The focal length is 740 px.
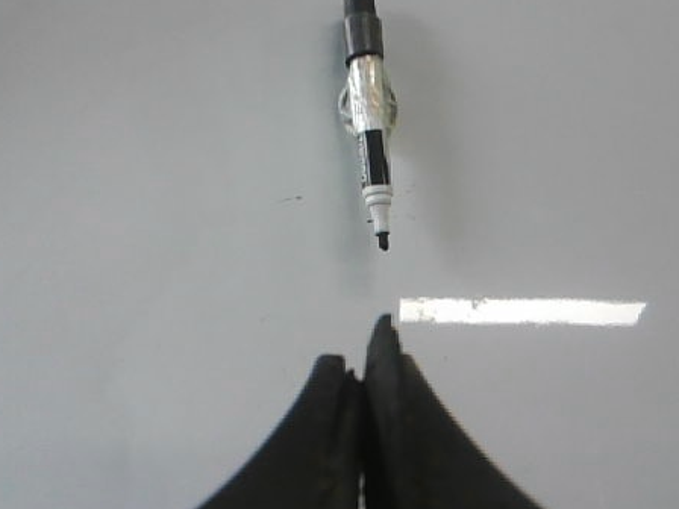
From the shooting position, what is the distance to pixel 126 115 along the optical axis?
0.390 meters

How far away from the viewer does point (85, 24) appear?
39.8 centimetres

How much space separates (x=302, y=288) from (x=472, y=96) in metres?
0.136

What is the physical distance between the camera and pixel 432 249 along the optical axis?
14.83 inches

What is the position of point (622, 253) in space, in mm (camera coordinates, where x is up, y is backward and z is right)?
(0, -375, 144)

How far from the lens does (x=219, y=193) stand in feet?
1.255

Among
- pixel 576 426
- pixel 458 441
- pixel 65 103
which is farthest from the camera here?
pixel 65 103

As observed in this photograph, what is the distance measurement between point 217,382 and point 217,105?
14.3 cm

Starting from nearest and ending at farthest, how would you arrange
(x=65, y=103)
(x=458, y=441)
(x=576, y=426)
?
(x=458, y=441), (x=576, y=426), (x=65, y=103)

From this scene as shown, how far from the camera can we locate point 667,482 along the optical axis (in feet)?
1.162

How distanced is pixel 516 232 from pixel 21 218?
24.9 cm

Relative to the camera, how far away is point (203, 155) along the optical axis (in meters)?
0.386

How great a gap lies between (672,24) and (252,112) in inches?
9.11

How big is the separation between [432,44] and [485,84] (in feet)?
0.117

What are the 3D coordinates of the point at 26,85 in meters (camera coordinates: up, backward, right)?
(0.088, -0.392, -0.162)

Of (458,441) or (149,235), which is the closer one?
(458,441)

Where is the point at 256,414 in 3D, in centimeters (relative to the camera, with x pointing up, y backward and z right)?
(-7.7, -36.3, -4.0)

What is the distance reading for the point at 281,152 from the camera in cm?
38.6

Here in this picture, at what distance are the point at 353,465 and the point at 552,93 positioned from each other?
0.332 m

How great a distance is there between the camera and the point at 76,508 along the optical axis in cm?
35.7

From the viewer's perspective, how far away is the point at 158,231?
0.379 m

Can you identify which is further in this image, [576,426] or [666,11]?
[666,11]
